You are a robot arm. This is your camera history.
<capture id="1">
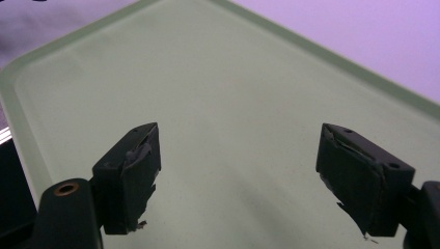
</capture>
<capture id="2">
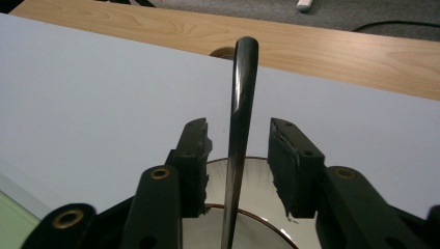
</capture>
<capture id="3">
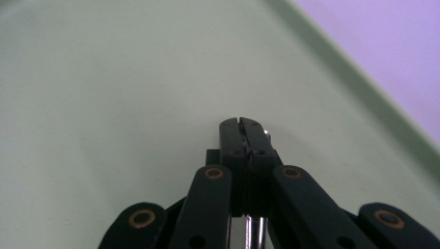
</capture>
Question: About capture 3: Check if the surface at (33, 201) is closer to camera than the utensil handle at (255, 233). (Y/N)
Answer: N

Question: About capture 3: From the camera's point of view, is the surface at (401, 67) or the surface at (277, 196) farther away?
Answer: the surface at (401, 67)

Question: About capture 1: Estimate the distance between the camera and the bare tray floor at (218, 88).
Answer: ~21.9 centimetres

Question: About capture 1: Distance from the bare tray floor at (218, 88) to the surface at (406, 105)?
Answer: ~16.0 centimetres

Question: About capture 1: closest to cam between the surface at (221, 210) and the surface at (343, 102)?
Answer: the surface at (221, 210)

